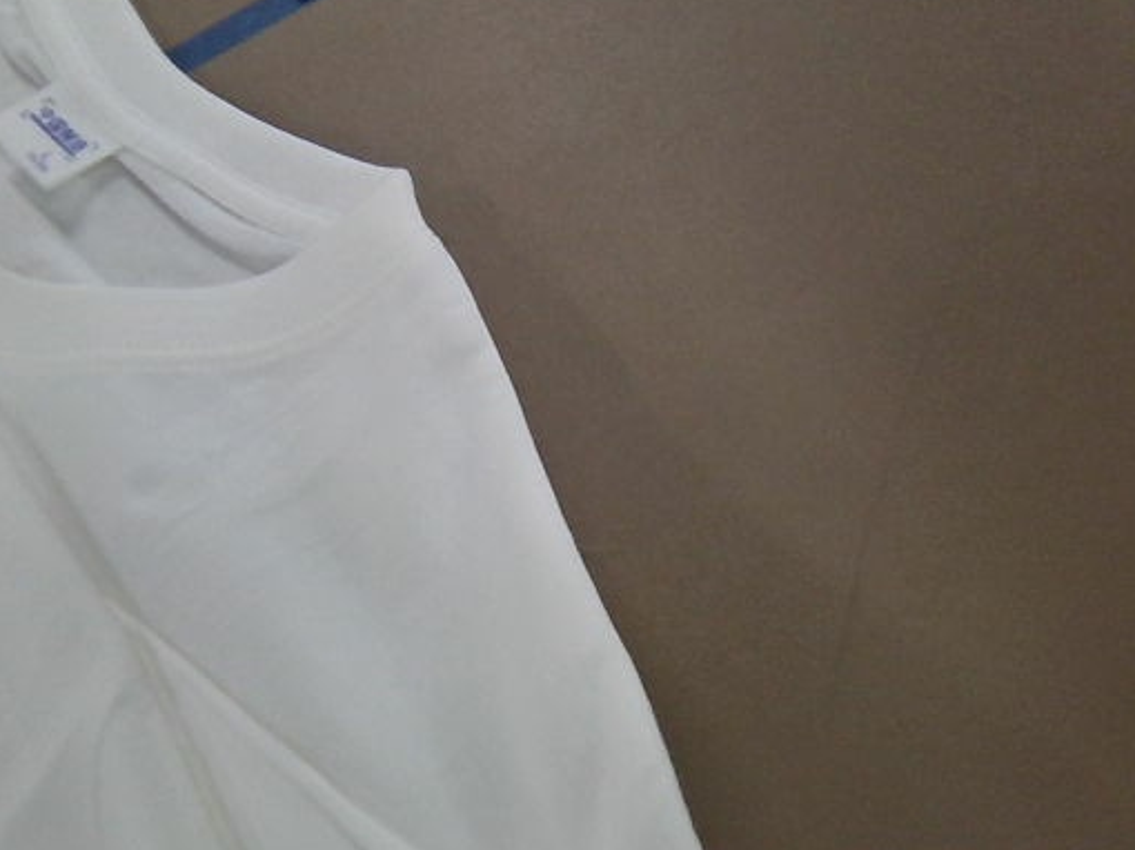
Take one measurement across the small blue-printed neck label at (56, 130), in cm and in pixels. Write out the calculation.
Real size ≈ 2.2 cm
Edges: (21, 165), (78, 110)
Size in the image = √((78 − 21)² + (165 − 110)²) = 79 px
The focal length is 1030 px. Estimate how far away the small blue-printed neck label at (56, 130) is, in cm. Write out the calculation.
Depth = focal length × real size / size in the image = 1030 × 2.2 / 79 = 28.7 cm
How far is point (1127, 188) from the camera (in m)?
0.259
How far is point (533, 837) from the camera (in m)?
0.205
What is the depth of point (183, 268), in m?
0.273
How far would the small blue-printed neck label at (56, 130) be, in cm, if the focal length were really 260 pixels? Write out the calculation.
Depth = focal length × real size / size in the image = 260 × 2.2 / 79 = 7.2 cm
